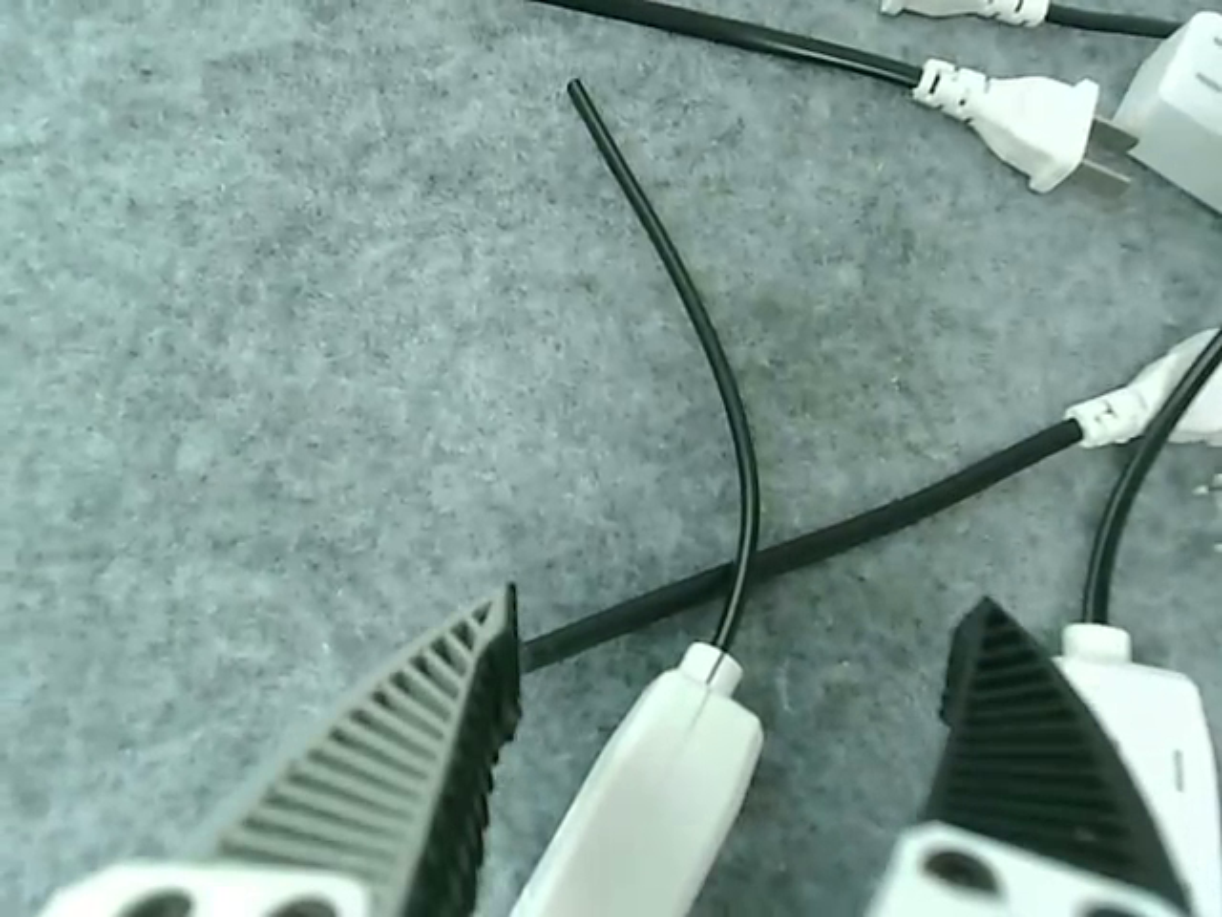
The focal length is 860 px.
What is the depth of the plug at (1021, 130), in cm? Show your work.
True size ≈ 2.0 cm
Edge pixels: (1016, 169), (1028, 77)
Size in the image = √((1028 − 1016)² + (169 − 77)²) = 93 px
Depth = focal length × true size / size in the image = 860 × 2.0 / 93 = 18.5 cm
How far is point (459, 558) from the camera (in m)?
0.16
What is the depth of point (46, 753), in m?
0.15
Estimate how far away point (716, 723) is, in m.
0.14
